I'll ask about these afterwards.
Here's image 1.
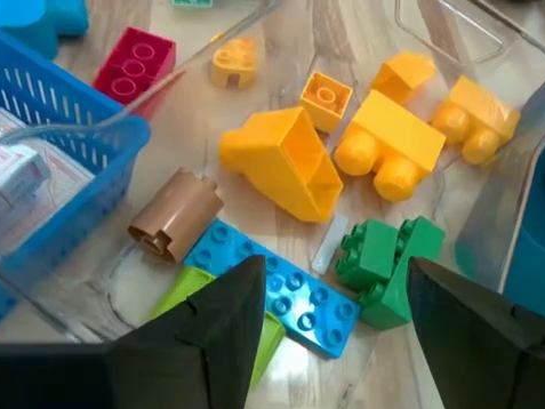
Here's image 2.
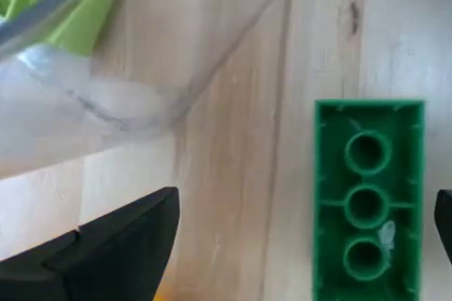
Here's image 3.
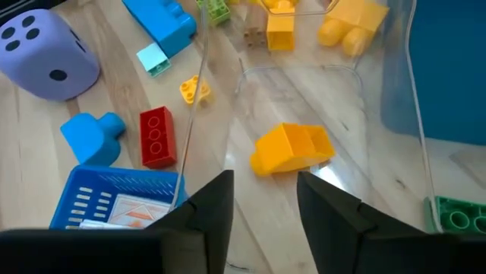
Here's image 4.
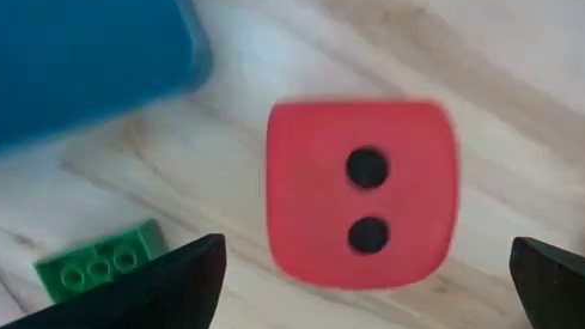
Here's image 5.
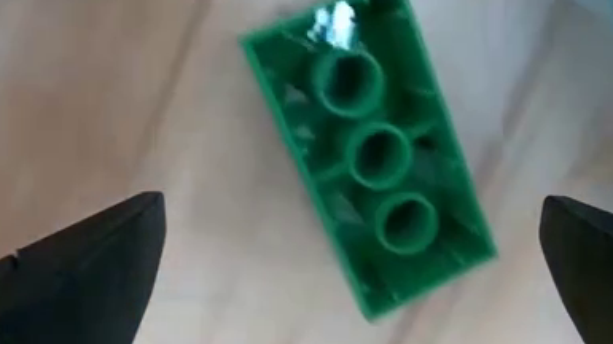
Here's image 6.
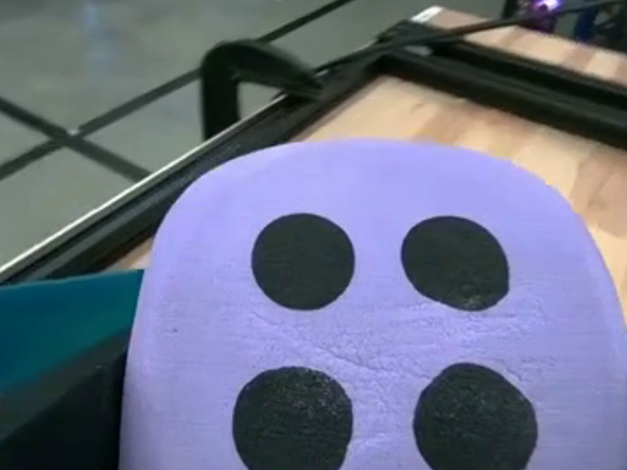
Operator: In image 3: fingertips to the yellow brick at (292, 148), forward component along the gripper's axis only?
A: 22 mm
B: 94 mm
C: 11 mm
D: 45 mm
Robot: B
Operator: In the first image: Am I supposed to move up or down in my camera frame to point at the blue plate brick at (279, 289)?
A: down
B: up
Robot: A
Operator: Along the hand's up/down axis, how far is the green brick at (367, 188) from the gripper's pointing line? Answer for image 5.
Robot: up by 6 mm
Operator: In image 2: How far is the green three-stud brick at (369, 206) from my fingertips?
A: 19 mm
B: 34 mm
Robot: A
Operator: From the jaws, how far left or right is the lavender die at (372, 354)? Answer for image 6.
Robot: left by 3 mm
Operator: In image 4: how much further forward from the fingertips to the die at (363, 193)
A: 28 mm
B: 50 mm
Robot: B
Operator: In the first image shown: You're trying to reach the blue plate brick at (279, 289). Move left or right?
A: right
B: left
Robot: B
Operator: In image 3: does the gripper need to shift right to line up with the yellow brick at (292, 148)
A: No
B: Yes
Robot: B
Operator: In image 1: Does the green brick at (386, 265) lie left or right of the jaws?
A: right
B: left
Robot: A
